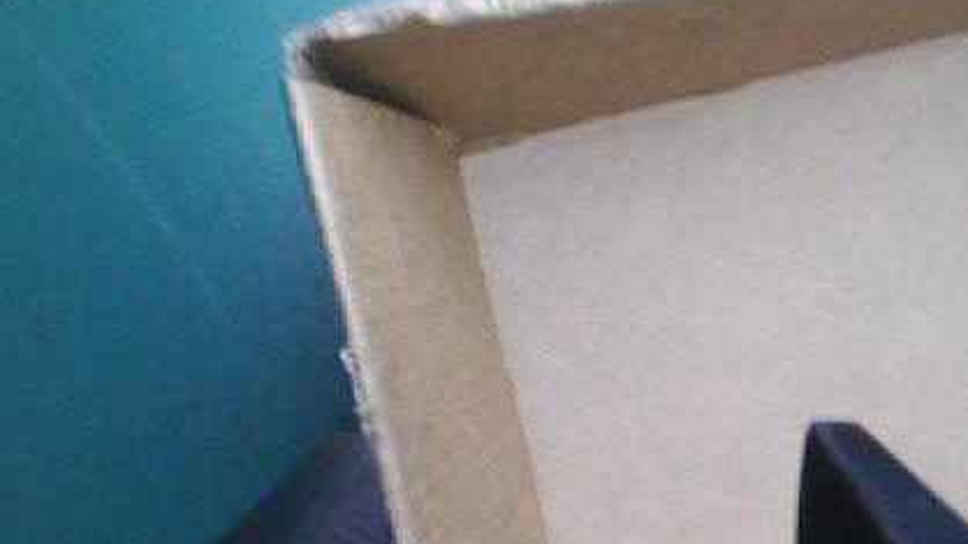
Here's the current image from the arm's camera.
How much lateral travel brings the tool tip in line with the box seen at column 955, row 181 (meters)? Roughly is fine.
Just about 0.10 m to the right.
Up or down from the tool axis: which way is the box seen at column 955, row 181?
Go down.
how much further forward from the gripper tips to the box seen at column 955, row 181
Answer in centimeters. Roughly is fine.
About 18 cm.
